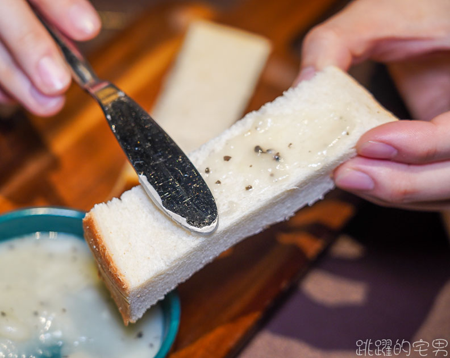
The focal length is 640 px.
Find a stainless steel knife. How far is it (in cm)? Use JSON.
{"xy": [146, 148], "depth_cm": 19.6}
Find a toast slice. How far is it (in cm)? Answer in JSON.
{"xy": [238, 185], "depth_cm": 19.6}
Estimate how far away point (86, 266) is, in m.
0.214
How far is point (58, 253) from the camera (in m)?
0.215
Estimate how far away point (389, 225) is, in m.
0.260
